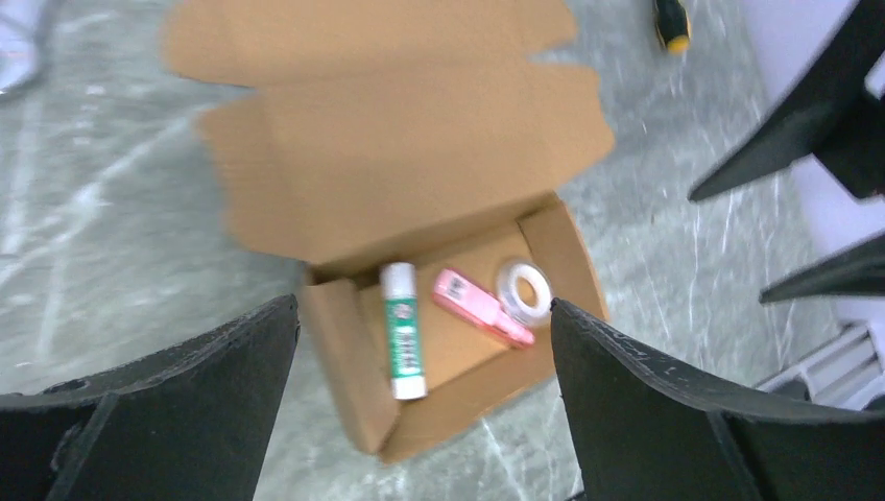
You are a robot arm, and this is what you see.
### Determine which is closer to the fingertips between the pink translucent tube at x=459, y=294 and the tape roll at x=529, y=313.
The pink translucent tube.

